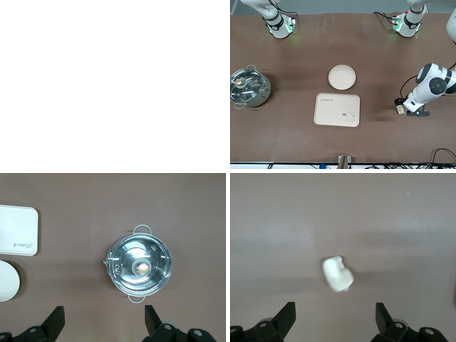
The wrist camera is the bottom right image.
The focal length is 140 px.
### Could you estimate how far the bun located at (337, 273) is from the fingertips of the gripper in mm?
120 mm

